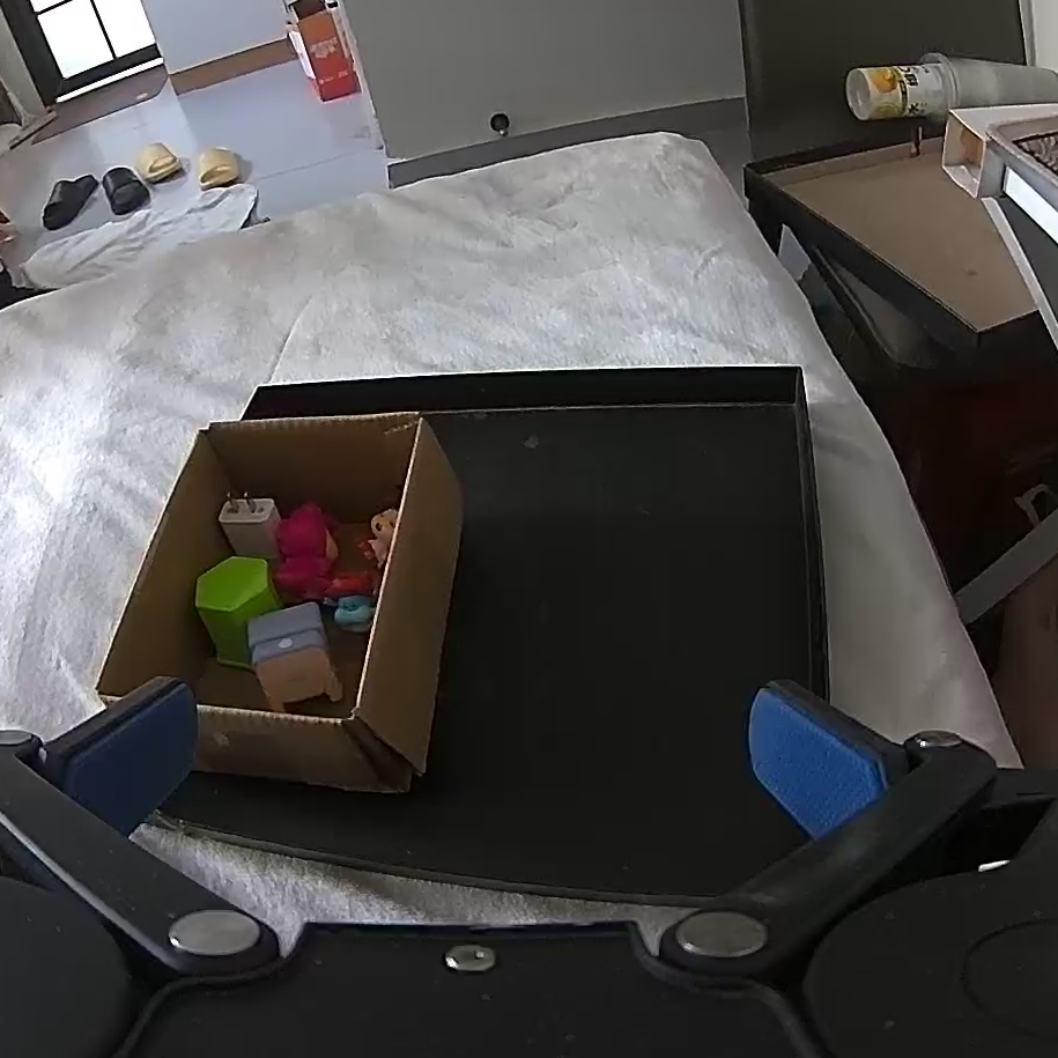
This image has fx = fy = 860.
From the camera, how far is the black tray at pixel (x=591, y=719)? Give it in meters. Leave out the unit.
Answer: 0.457
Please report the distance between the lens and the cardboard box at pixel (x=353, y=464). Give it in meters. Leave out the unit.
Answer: 0.539
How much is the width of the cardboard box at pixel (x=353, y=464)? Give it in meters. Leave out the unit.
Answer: 0.180
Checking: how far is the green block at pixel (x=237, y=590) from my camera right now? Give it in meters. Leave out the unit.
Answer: 0.494
